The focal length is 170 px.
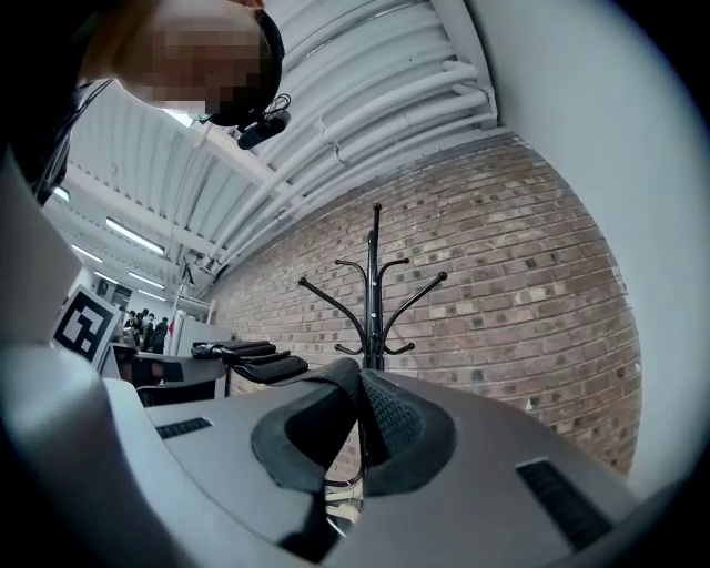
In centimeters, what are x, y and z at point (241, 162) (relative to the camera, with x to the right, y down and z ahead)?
(-100.9, -107.3, 108.9)

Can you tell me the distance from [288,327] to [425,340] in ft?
2.75

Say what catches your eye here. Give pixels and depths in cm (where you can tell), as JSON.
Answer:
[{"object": "strap", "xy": [241, 366]}, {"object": "coat rack", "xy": [374, 290], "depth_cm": 44.2}]

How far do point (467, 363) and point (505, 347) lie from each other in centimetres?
13.7

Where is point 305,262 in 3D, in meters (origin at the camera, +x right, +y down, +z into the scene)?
(-0.376, -0.169, 1.184)

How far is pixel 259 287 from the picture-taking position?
1.51m

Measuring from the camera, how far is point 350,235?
102.1 centimetres

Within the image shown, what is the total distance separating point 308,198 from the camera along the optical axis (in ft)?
4.14

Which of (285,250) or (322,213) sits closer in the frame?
(322,213)

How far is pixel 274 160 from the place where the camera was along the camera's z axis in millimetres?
1262

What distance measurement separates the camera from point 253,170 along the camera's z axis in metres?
1.19

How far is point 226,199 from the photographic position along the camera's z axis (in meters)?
1.59

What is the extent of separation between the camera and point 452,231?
66.7 cm

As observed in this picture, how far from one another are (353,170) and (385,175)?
23.3 centimetres

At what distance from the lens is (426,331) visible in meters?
0.59

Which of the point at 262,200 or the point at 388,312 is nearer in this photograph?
the point at 388,312

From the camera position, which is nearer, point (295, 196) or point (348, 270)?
point (348, 270)

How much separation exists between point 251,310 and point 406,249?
1484mm
